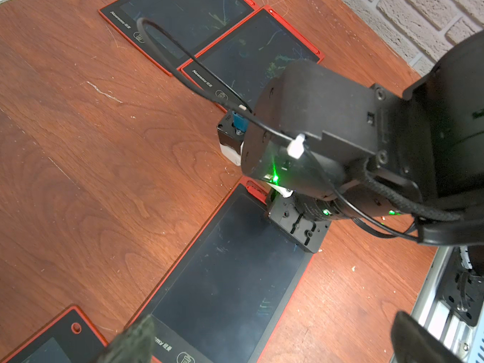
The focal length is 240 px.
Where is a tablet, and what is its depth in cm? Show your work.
Location: (219, 299)
Opposite edges: (183, 252), (276, 324)
Apparent size = sqrt((276 - 183)**2 + (324 - 252)**2) = 118 px
Actual size ~ 14.0 cm
Distance = focal length * actual size / apparent size = 240 * 14.0 / 118 = 28.5 cm
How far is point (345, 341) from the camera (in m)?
0.31
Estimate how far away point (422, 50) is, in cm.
51.7
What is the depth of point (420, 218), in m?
0.14
